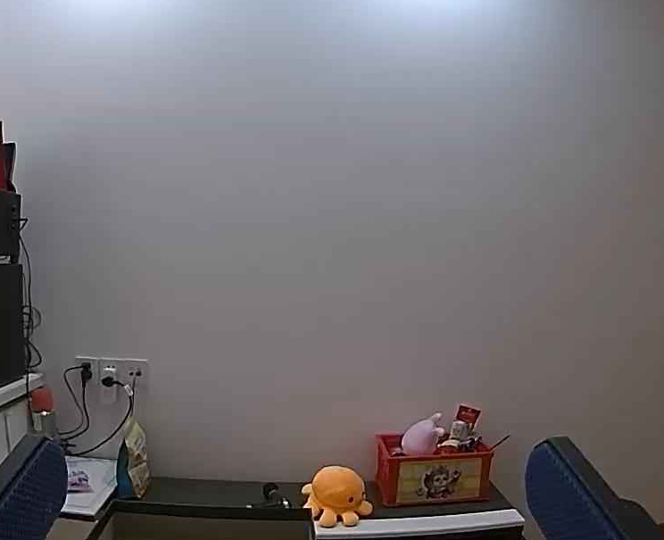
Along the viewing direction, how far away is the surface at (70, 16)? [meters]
1.646

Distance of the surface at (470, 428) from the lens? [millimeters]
1668

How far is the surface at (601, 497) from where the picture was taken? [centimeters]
8.8

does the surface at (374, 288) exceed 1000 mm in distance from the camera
Yes.

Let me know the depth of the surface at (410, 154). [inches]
68.4

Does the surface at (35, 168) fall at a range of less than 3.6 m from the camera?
Yes.

